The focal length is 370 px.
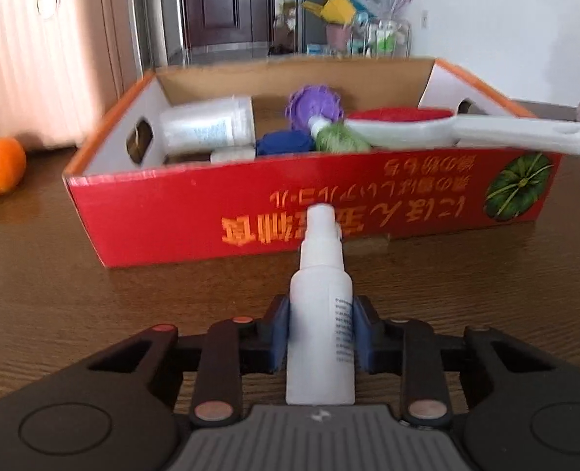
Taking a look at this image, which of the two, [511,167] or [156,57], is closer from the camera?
[511,167]

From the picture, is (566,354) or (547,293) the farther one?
(547,293)

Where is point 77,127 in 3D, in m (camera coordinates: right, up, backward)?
(-0.239, 0.115, -0.345)

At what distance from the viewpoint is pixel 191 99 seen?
0.37 meters

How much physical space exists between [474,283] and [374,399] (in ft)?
0.33

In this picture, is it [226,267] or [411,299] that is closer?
[411,299]

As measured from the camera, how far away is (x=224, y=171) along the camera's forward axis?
0.18m

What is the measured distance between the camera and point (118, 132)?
24.5cm

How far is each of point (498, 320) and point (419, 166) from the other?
9.9 cm

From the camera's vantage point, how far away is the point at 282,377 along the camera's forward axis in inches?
6.39

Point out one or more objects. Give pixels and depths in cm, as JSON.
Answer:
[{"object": "red box", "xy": [276, 211], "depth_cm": 20.3}, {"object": "spray bottle", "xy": [321, 314], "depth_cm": 12.9}]

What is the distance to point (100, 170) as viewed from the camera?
0.21 meters

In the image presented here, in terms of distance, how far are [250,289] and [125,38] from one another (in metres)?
0.37

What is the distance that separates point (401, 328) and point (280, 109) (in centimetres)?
33.5

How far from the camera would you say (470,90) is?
1.002 ft

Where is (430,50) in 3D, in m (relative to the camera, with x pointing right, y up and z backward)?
(0.633, 0.851, -1.439)

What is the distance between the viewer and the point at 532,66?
78.1cm

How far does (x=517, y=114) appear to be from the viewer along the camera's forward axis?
9.59 inches
